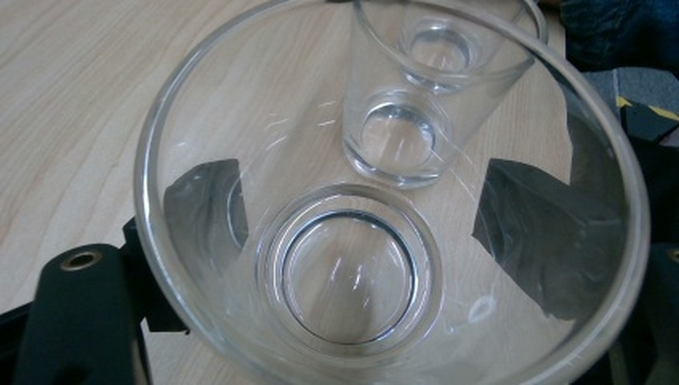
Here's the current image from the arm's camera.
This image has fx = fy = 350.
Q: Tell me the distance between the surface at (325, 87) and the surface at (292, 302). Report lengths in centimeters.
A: Close to 12.9 cm.
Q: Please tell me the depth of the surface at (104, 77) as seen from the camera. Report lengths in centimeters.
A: About 20.5 cm.
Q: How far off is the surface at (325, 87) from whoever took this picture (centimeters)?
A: Depth: 21.3 cm.
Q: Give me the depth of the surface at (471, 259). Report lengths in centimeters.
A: I'd estimate 16.9 cm.
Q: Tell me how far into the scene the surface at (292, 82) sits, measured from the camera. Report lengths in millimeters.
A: 213 mm or so.
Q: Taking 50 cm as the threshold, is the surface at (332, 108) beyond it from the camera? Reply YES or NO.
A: NO.
